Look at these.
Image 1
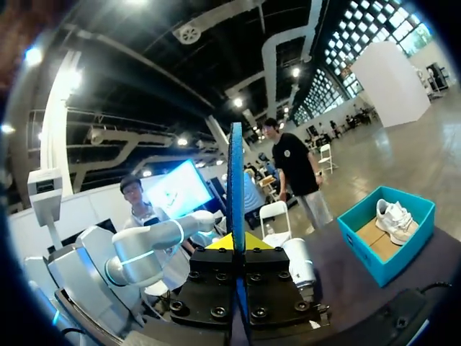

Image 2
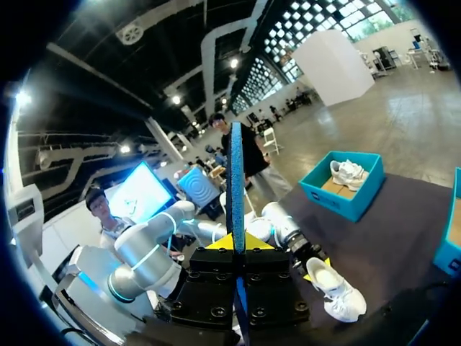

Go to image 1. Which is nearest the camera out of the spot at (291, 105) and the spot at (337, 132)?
spot at (337, 132)
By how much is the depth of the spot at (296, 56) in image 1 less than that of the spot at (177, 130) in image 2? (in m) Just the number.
2.35
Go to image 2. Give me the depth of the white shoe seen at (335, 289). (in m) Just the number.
0.25
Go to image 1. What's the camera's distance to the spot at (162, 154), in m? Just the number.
5.95
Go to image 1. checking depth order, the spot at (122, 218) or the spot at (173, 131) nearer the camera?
spot at (122, 218)
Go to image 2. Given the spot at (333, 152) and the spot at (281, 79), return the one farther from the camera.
spot at (281, 79)
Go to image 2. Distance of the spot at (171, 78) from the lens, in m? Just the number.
4.84
